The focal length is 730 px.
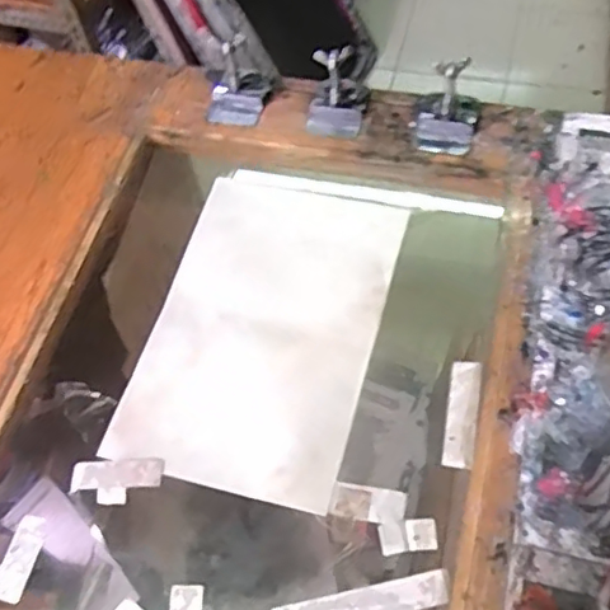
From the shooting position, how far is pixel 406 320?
1.209 m

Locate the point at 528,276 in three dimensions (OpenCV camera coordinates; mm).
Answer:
(207, -26, 675)

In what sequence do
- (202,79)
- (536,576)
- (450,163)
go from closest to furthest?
(536,576) < (450,163) < (202,79)

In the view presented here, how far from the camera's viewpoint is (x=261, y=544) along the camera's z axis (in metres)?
0.580

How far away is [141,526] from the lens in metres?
0.597

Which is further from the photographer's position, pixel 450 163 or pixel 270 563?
pixel 450 163

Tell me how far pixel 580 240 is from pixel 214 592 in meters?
0.457

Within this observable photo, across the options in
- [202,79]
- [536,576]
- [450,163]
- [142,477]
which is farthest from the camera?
[202,79]

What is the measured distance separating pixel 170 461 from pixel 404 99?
0.457 m

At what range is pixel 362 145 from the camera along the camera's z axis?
77.3 centimetres

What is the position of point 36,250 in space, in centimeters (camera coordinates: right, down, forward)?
(-26.8, -5.4, 73.0)

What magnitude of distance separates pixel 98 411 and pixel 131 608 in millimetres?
173

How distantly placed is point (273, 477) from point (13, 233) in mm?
368

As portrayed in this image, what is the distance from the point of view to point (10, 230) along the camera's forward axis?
73.6 cm

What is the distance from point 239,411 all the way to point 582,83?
1.465 m

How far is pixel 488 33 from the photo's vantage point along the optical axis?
70.04 inches

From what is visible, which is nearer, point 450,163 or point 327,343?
point 327,343

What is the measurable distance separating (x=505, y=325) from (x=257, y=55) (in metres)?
1.053

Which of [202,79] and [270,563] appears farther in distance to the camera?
[202,79]

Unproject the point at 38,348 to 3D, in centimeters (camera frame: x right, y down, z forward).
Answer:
(-25.0, 4.1, 68.5)

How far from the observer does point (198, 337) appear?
0.667m

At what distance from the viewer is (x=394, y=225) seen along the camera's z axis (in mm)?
713

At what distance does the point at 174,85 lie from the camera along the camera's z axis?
32.87 inches
